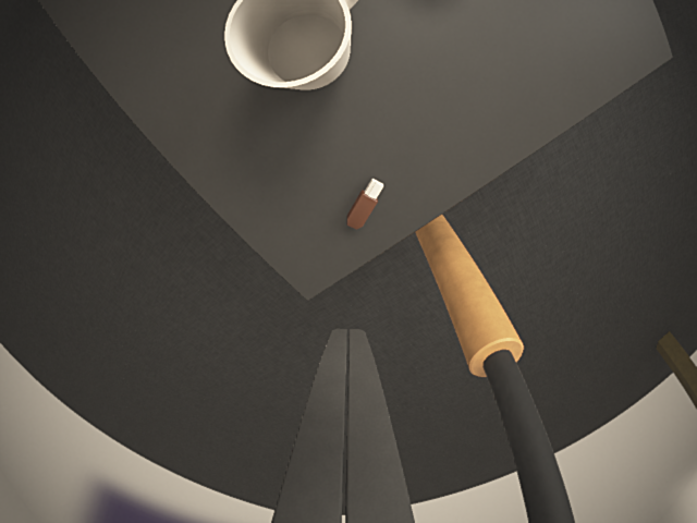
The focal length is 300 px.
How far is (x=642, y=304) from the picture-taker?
122.4 centimetres

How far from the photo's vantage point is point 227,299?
3.753ft

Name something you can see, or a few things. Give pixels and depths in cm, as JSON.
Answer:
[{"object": "mug", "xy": [290, 40], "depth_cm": 19.7}, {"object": "plug", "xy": [364, 205], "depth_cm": 27.1}]

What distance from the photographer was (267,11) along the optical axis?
0.149 m

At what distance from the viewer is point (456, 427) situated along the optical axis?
1.790 metres

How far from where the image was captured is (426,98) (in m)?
0.228

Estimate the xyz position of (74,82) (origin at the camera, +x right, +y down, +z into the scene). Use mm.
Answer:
(-1042, -682, 622)

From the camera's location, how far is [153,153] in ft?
2.673

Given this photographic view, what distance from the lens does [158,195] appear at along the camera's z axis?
0.898 meters

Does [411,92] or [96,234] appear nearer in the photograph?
[411,92]

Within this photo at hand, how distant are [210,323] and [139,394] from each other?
4.143 feet

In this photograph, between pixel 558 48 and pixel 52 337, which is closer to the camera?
pixel 558 48

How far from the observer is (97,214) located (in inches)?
36.29

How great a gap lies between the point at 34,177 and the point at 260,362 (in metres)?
1.514

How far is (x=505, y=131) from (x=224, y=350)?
1.433 metres

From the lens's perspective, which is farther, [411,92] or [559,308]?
[559,308]

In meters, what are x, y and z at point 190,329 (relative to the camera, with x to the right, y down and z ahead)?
(-0.758, 0.326, 1.250)

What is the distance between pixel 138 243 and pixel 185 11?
1102 millimetres
